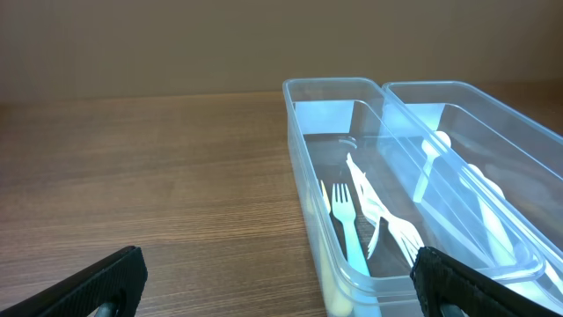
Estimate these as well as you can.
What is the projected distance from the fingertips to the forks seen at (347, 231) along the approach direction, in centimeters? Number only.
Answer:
18
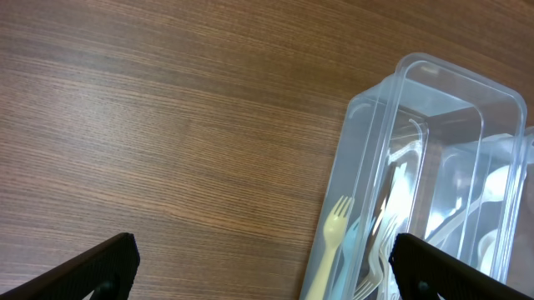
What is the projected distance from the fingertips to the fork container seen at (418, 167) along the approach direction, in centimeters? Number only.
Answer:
21
